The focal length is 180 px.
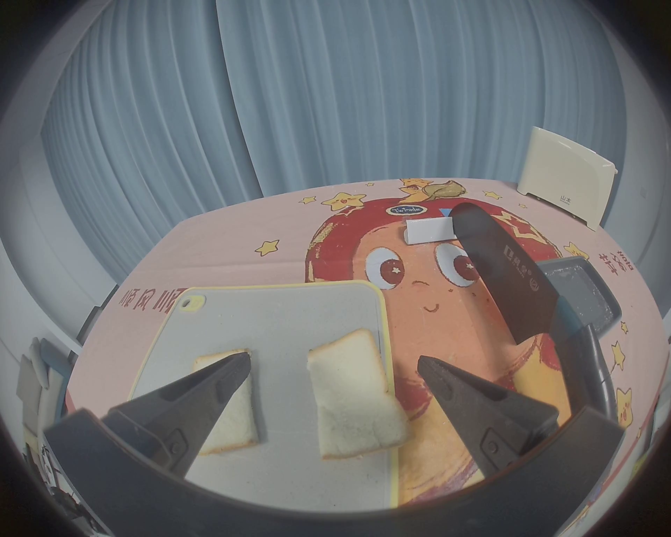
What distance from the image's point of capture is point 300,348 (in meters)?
0.133

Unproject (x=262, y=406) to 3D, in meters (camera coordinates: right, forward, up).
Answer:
(-0.050, 0.102, -0.096)

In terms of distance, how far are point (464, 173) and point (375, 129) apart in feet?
1.745

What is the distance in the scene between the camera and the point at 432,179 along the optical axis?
369 mm

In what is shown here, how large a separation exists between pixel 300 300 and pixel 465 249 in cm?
18.6

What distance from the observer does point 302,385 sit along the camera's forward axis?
0.365 feet

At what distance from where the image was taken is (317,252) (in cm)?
22.6

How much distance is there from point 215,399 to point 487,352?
175 millimetres

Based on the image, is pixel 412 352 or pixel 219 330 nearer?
pixel 412 352

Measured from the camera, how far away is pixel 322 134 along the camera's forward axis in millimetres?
717

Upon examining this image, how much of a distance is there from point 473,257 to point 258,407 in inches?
9.25

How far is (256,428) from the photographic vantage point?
0.089 meters

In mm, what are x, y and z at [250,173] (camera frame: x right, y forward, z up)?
(-442, 833, 492)

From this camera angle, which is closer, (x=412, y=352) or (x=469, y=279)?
(x=412, y=352)

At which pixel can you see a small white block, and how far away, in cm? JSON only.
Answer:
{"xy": [428, 229], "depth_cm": 19.9}

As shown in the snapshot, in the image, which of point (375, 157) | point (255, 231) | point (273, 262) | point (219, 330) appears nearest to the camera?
point (219, 330)

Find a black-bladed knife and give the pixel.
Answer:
(506,269)

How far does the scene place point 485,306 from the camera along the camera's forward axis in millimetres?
133

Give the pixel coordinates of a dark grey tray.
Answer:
[584,290]

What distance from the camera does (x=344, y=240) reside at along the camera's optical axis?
0.236m
